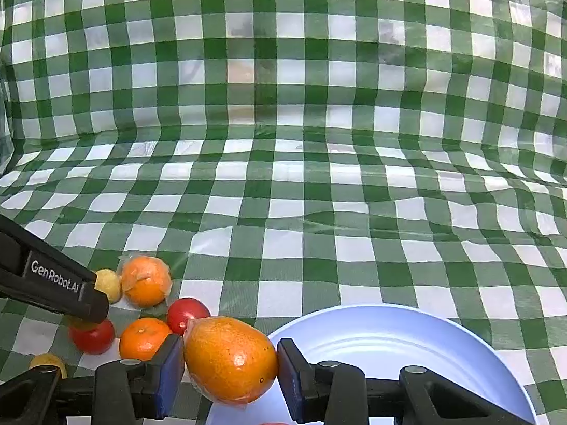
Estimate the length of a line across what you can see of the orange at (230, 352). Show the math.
Real span ≈ 3.1 cm
Opposite edges: (230, 317), (230, 402)
Apparent span = 402 - 317 = 85 px
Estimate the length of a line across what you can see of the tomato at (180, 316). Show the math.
Real span ≈ 2.7 cm
Opposite edges: (168, 325), (201, 302)
Apparent span = √((201 - 168)² + (325 - 302)²) = 40 px
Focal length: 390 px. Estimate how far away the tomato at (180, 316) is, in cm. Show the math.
Distance = focal length × real span / apparent span = 390 × 2.7 / 40 = 26.3 cm
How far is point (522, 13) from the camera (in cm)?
31.5
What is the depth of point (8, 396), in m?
0.07
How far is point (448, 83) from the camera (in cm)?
39.3
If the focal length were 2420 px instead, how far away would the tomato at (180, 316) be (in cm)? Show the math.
Distance = focal length × real span / apparent span = 2420 × 2.7 / 40 = 163.3 cm
